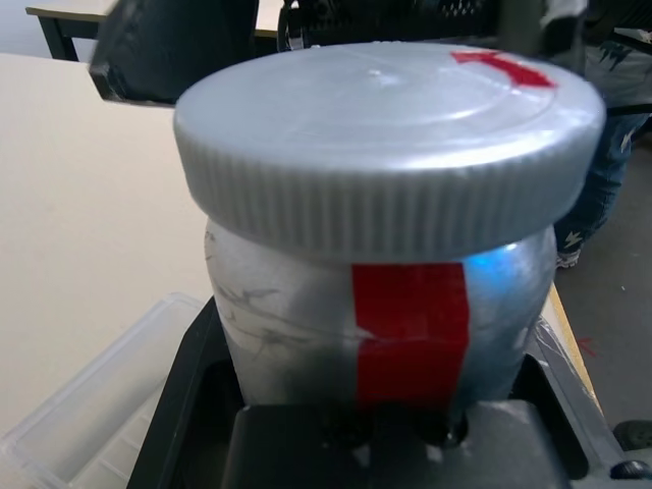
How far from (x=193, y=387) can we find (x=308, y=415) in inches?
1.05

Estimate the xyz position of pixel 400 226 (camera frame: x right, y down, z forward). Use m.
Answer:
(0.009, -0.003, 0.052)

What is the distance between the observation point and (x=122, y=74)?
3.70 inches

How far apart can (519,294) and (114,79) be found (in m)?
0.097

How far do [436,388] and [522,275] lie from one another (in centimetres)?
2.2

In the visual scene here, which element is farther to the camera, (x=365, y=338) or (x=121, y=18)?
(x=121, y=18)

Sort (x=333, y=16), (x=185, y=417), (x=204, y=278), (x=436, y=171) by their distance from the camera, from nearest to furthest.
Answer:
1. (x=436, y=171)
2. (x=185, y=417)
3. (x=333, y=16)
4. (x=204, y=278)

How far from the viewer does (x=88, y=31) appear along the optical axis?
3.988ft

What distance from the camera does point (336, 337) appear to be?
6.0 centimetres

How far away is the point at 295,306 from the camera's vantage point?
2.39 inches

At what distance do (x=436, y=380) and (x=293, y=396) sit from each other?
0.079ft

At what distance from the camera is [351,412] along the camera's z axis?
0.066m

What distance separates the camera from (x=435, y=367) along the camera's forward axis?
0.061 metres

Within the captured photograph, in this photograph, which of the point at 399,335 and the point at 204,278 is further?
the point at 204,278

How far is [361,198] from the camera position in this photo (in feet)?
0.165

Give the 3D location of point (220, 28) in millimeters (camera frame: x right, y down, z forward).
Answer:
(-35, -70, 126)

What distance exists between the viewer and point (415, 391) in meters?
0.063

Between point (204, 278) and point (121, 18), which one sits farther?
point (204, 278)

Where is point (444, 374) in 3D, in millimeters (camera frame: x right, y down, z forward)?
(18, 20, 62)

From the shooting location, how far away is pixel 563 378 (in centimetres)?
7.4

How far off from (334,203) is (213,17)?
4.11 inches

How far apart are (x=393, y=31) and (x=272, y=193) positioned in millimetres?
111

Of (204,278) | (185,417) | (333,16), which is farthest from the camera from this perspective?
(204,278)
